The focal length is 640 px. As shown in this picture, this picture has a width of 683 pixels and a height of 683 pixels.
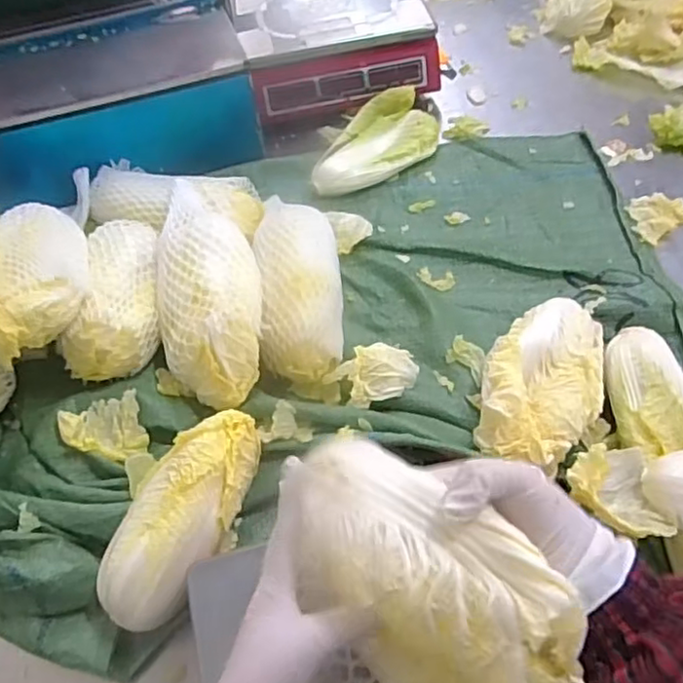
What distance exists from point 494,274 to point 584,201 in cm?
17.7

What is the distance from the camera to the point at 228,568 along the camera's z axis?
1.627 feet

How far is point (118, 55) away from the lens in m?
0.887

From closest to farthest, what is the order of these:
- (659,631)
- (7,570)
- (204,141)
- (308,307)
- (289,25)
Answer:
(659,631), (7,570), (308,307), (204,141), (289,25)

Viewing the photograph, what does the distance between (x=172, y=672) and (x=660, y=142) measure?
2.989 feet

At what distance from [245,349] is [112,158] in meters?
0.389

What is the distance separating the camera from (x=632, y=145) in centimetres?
92.6

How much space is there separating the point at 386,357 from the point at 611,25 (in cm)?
83.9

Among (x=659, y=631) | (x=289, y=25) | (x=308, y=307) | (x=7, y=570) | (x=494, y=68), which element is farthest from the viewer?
(x=494, y=68)

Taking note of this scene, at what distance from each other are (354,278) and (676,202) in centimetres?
42.8

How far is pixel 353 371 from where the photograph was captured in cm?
66.1

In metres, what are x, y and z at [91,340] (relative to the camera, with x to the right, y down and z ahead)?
(-0.255, -0.001, 0.650)

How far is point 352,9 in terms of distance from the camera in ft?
3.243

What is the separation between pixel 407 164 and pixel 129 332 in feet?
1.538

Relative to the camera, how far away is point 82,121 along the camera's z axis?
0.827 metres

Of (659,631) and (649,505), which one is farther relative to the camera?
(649,505)

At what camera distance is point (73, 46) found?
2.883ft

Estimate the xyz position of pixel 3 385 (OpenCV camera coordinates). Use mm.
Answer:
(-358, 47, 675)

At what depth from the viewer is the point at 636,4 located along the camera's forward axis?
43.64 inches

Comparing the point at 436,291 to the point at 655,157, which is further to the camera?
the point at 655,157

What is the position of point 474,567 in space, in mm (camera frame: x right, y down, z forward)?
(69, 117, 331)

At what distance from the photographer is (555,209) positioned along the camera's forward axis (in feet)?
2.779

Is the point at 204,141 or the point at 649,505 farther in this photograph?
the point at 204,141
